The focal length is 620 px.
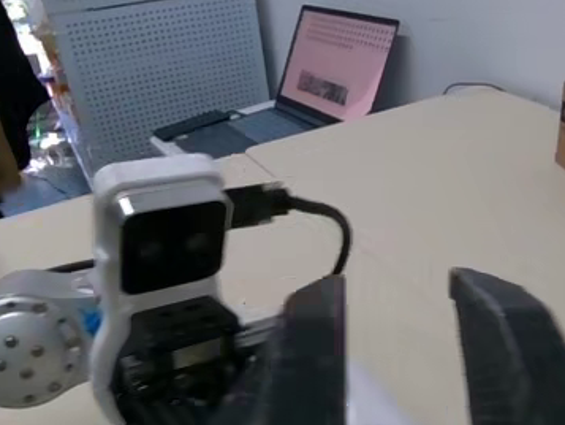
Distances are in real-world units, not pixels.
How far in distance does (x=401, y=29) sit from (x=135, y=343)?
945 mm

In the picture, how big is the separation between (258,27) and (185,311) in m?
1.367

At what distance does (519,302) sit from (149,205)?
0.554 ft

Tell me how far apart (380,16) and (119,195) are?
95.7 centimetres

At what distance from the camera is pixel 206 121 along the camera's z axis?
4.260ft

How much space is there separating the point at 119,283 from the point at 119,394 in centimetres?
4.5

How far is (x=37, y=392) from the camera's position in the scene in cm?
29.7

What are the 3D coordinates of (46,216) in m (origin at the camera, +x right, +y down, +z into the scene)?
(-0.286, 0.006, 0.786)

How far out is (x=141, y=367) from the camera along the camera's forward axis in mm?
237

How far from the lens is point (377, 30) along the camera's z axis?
3.586ft

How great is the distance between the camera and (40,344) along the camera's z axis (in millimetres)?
288

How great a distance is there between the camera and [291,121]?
125.6 centimetres

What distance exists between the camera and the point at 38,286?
0.299m

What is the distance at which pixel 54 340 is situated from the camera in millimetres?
290

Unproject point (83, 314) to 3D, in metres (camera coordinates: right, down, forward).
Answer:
(-0.092, 0.048, 0.296)

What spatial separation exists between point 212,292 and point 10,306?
94 mm

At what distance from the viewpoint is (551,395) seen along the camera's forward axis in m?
0.063

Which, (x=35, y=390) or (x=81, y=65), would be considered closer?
(x=35, y=390)

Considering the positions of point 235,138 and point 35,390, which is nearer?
point 35,390

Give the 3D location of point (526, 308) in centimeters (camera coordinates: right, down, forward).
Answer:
(3.1, 1.2, 7.5)
